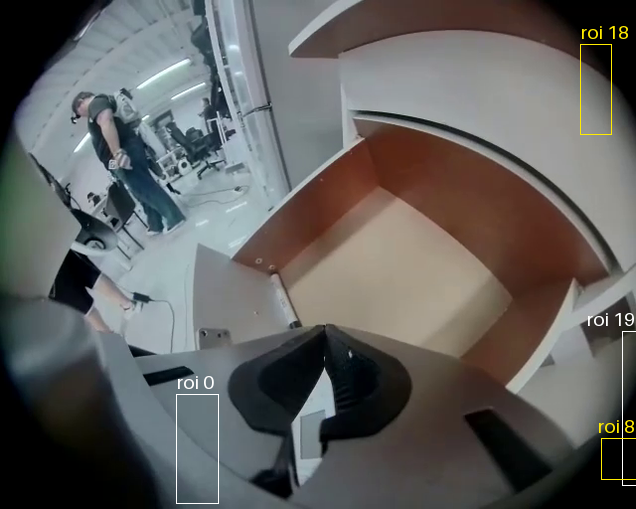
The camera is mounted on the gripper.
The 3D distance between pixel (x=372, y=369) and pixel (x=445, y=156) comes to 7in.
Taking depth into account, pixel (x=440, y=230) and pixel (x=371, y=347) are 7in apart.
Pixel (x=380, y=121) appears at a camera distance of 5in.
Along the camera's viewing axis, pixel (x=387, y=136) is 6in out.
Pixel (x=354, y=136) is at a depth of 7in.
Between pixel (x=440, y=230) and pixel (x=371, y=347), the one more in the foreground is pixel (x=371, y=347).
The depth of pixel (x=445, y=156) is 4in.
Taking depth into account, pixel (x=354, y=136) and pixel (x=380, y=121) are 2in apart.
